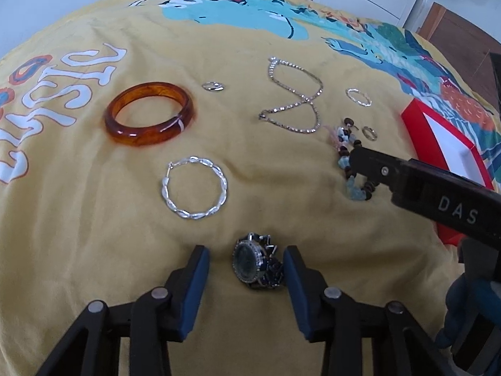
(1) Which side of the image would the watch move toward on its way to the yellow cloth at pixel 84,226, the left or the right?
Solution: left
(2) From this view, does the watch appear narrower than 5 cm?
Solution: yes
